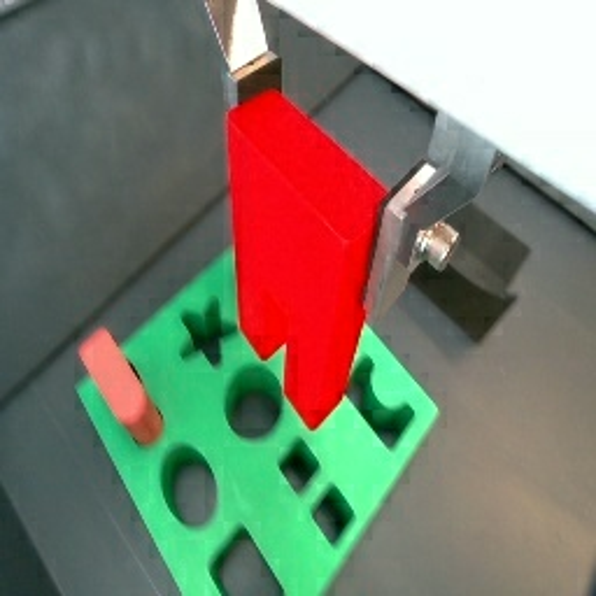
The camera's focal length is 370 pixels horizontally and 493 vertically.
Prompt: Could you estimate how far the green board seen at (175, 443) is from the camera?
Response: Seen from the camera, the green board seen at (175, 443) lies at a depth of 0.306 metres.

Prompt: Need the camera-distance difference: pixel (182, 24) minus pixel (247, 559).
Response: The camera's distance to pixel (182, 24) is greater than its distance to pixel (247, 559) by 0.103 metres.

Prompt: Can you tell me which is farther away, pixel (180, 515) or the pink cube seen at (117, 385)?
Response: From the camera's viewpoint, the farther of pixel (180, 515) and the pink cube seen at (117, 385) is pixel (180, 515).

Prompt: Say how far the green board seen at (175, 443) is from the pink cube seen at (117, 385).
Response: Measured point to point, the green board seen at (175, 443) and the pink cube seen at (117, 385) are 0.065 metres apart.

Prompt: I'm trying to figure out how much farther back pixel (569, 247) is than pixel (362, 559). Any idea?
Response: How much farther pixel (569, 247) is than pixel (362, 559) from the camera: 0.157 metres.

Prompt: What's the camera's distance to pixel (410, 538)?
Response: From the look of it, pixel (410, 538) is 0.332 metres from the camera.

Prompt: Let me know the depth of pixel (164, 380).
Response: Pixel (164, 380) is at a depth of 0.327 metres.

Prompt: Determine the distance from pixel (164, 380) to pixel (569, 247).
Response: The estimated distance from pixel (569, 247) to pixel (164, 380) is 0.519 metres.

